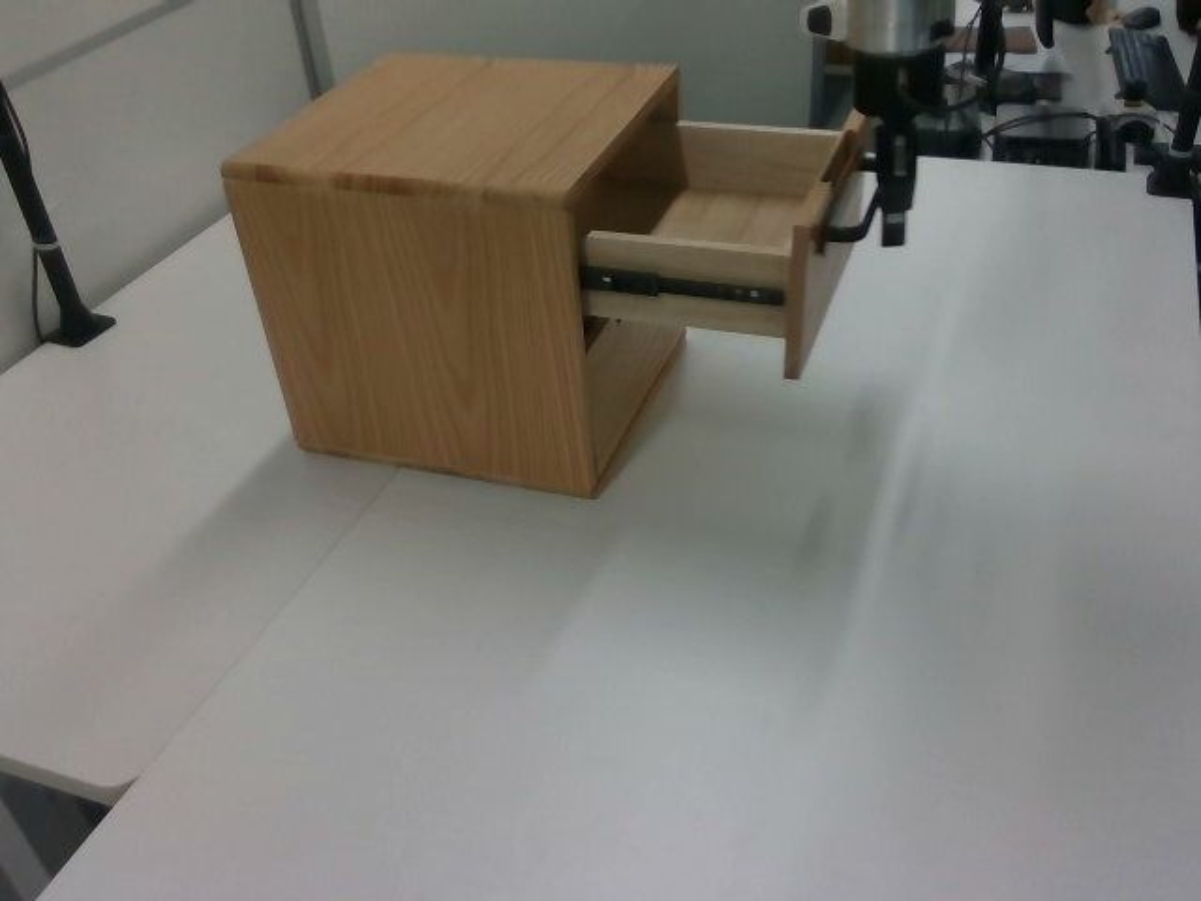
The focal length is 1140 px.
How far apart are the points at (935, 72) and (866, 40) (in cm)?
6.6
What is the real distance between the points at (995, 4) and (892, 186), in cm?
18.3
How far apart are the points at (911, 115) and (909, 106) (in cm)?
0.8
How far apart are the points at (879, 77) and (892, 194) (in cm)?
9.8
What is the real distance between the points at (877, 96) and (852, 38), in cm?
5.1
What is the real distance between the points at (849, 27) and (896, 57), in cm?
4.7
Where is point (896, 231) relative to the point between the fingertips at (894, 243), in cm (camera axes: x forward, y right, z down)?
-2.0, -0.3, -0.7
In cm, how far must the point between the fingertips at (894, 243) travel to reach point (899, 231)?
2.2
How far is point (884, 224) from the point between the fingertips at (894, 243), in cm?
2.4
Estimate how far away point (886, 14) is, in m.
0.905
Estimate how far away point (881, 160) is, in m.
0.997
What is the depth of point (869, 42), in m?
0.926
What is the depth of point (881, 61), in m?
0.961
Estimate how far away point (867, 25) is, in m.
0.920
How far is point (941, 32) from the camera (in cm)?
91.3
